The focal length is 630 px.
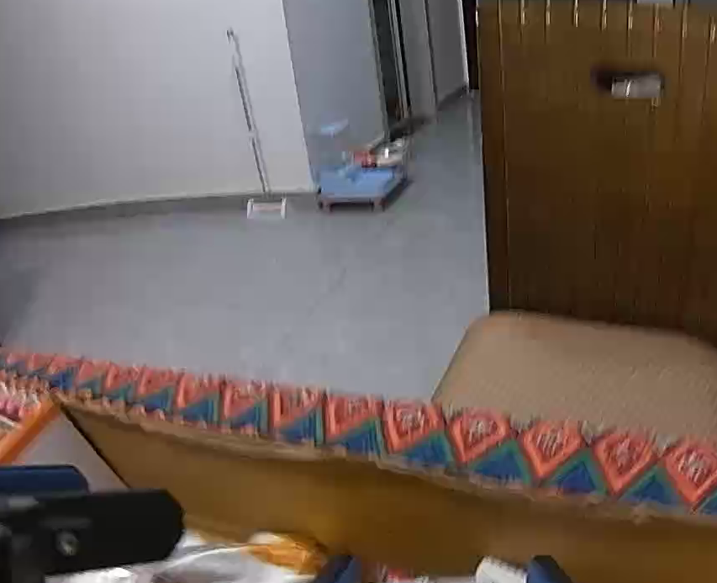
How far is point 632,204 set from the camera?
0.761m

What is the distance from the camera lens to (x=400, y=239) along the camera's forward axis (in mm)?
2345

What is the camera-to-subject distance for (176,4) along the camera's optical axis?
2.469 meters

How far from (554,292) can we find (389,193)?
5.974 ft

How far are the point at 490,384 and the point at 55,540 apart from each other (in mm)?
704

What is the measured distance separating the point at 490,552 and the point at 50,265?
122.28 inches

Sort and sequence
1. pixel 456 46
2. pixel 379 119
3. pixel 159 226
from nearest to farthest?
pixel 159 226 → pixel 379 119 → pixel 456 46

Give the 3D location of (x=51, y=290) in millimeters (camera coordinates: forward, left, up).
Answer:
(2590, 1384, 63)

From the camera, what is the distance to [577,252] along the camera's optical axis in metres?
0.820

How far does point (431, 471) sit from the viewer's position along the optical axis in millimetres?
191

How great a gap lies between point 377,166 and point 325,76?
0.485 meters

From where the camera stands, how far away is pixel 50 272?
2785mm

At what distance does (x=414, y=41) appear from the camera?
3.656 metres

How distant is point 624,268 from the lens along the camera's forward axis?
0.797 metres

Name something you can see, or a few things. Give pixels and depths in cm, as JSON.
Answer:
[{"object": "tan cushion", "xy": [586, 363], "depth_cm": 77.0}, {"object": "wooden chair", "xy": [619, 177], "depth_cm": 75.8}]

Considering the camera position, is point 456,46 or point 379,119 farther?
point 456,46

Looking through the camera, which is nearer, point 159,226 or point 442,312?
point 442,312

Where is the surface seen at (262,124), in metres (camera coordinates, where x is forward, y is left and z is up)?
(2.635, 0.423, 0.729)
